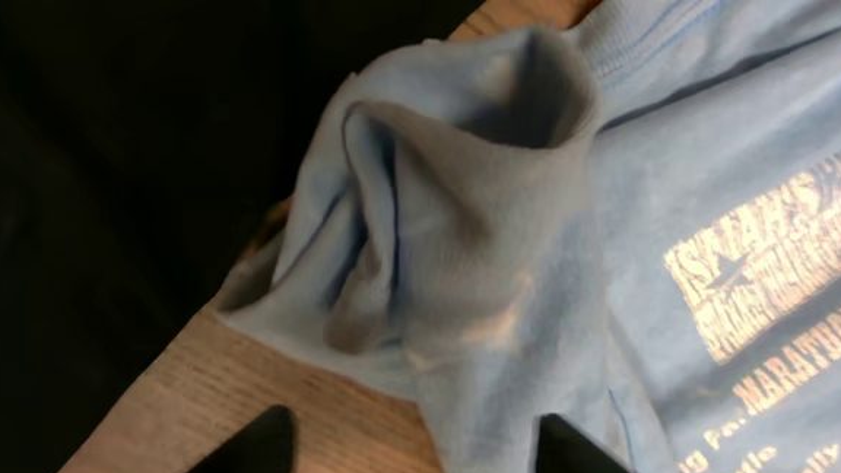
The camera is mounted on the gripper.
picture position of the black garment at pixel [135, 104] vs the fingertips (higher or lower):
Higher.
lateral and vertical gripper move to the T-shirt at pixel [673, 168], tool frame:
8 centimetres right / 3 centimetres up.
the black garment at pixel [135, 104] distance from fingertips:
10 centimetres.
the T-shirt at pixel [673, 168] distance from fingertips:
12 centimetres.
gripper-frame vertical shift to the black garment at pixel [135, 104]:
6 centimetres up.
